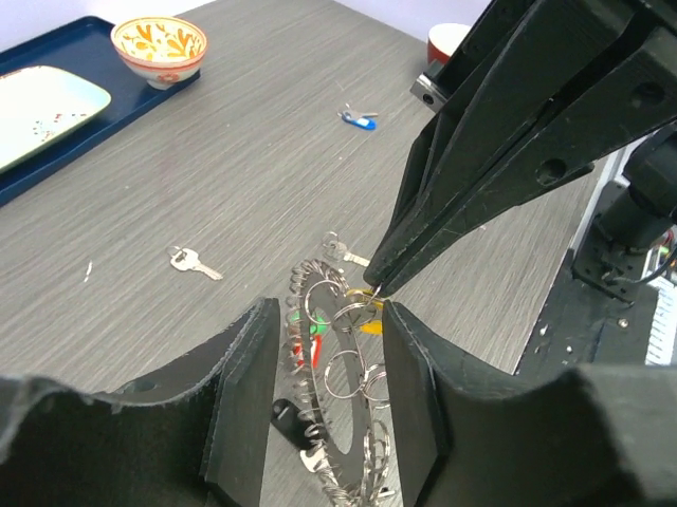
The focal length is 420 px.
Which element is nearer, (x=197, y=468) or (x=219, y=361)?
(x=197, y=468)

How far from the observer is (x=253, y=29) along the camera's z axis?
689 mm

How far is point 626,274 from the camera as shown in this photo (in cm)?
46.3

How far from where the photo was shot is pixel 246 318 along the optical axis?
120 millimetres

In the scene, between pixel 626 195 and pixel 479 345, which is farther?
pixel 626 195

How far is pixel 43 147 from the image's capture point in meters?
0.44

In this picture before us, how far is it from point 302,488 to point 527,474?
0.30 m

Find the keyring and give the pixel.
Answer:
(341,372)

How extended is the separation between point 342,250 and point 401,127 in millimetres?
243

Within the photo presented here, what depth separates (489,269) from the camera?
450mm

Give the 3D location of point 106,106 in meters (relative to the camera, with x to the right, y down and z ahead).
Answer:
(-0.275, -0.177, 0.485)

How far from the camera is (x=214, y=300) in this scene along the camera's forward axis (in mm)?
383

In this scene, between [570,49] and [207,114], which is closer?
[570,49]

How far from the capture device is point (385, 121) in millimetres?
583

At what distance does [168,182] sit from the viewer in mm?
462

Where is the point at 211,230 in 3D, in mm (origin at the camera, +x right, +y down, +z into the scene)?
(-133, -26, 430)

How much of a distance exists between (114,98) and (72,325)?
324mm

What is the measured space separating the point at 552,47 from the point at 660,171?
385 mm
